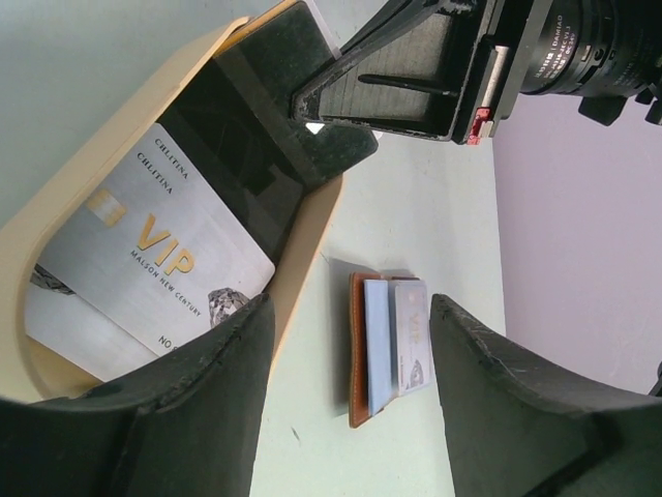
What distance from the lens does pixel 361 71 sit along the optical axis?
194mm

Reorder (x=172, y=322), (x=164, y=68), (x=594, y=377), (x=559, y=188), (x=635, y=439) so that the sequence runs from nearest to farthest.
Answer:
(x=635, y=439), (x=172, y=322), (x=164, y=68), (x=594, y=377), (x=559, y=188)

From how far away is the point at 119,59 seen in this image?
19.2 cm

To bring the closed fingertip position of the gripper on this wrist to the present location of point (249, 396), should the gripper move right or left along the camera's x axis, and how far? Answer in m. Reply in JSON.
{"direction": "left", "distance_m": 0.027}

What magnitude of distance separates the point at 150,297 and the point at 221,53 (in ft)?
0.356

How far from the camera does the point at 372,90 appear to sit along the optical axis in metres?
0.201

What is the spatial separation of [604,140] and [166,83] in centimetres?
82.7

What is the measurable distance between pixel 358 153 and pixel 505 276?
2.270 ft

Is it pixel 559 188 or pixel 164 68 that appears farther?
pixel 559 188

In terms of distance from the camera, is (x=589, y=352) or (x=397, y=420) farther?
(x=589, y=352)

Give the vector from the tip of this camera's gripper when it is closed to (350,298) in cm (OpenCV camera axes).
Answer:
(0.7, 1.6, 15.4)

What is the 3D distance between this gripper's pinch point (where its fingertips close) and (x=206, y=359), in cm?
6.7

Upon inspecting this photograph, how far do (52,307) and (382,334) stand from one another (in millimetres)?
240

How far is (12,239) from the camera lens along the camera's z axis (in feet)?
0.432

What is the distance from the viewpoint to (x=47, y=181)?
0.163 meters

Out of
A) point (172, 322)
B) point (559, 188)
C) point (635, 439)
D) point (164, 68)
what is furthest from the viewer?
point (559, 188)

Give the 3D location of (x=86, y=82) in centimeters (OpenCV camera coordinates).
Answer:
(-9.6, -6.5, 17.9)

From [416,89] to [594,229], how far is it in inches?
28.01

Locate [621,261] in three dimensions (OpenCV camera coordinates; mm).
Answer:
(505, 23, 740)

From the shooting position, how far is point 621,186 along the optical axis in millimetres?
749

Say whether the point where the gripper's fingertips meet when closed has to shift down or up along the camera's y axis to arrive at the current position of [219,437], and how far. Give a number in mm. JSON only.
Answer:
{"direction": "down", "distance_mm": 19}

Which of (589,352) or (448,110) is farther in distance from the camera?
(589,352)

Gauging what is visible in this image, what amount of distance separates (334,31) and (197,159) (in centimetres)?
22.8

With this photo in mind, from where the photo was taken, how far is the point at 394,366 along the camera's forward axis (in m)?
0.358

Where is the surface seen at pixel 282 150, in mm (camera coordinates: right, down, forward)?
(-24, -49, 227)

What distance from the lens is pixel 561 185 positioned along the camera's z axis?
2.632 ft

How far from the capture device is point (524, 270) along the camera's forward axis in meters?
0.825
